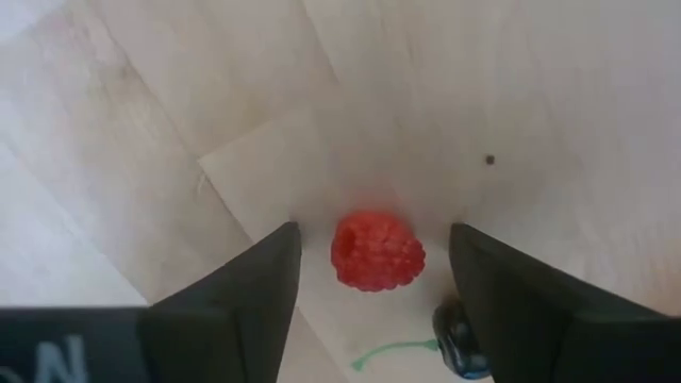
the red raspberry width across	0.9 in
